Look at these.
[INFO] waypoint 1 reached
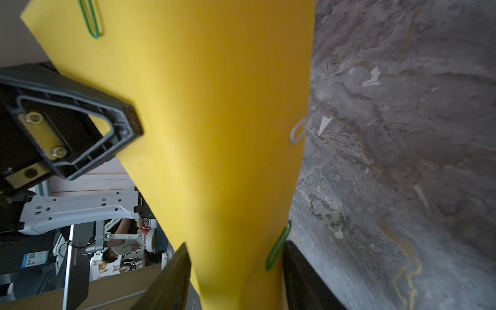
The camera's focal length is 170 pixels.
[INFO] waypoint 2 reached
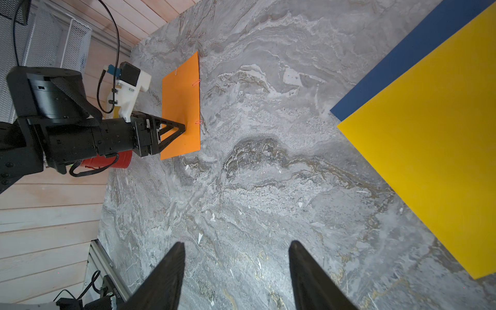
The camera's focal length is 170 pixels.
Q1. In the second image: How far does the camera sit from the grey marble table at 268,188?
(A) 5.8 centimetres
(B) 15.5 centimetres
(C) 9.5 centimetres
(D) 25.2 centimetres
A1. D

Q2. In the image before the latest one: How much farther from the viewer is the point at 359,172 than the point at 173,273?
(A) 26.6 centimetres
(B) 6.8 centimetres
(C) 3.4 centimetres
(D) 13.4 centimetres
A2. B

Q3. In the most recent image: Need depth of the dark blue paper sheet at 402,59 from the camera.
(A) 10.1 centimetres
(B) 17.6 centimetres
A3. B

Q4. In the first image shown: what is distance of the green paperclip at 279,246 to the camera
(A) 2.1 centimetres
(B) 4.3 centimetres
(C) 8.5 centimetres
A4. C

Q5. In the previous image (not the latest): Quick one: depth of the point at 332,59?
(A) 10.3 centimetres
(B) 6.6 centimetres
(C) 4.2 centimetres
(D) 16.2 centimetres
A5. D

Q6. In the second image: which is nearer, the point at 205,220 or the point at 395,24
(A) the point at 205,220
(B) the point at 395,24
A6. B

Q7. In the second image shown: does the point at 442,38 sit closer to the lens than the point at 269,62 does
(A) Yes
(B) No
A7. A

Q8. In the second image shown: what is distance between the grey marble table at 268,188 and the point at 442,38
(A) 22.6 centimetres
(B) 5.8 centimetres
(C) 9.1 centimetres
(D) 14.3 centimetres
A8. A

